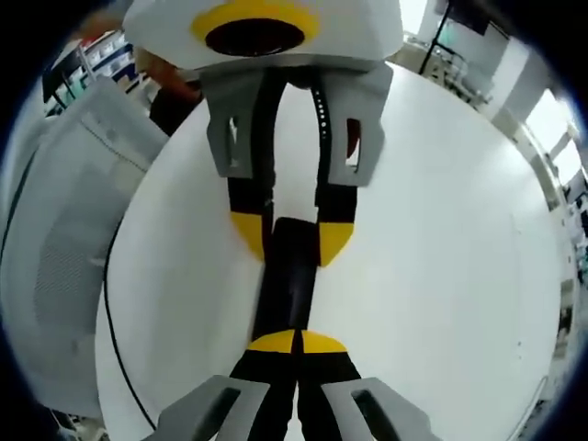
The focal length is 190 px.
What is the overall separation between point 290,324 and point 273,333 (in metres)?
0.02

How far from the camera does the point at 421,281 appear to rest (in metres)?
0.15

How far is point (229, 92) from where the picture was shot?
67 mm

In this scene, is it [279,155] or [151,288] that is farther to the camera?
[279,155]

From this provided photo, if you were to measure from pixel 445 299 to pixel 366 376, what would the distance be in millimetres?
107

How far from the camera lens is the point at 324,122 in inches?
3.10

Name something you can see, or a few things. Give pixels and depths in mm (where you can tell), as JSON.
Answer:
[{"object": "chair", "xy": [64, 229]}, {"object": "table", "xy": [441, 258], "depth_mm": 157}]

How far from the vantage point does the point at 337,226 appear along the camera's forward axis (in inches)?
4.42

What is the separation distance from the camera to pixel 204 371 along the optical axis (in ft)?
0.40

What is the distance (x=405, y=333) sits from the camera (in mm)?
135

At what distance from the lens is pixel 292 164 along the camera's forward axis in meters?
0.19

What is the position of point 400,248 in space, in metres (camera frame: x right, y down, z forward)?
(0.096, 0.011, 0.160)

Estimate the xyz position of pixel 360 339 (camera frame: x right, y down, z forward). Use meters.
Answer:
(0.053, 0.084, 0.135)

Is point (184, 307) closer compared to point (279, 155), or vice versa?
point (184, 307)

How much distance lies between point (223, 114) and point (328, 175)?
0.06 metres

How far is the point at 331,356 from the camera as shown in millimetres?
84

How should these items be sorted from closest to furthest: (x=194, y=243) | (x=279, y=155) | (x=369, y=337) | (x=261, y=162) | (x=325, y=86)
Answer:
(x=325, y=86) < (x=261, y=162) < (x=369, y=337) < (x=194, y=243) < (x=279, y=155)

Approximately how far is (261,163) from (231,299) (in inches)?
4.12
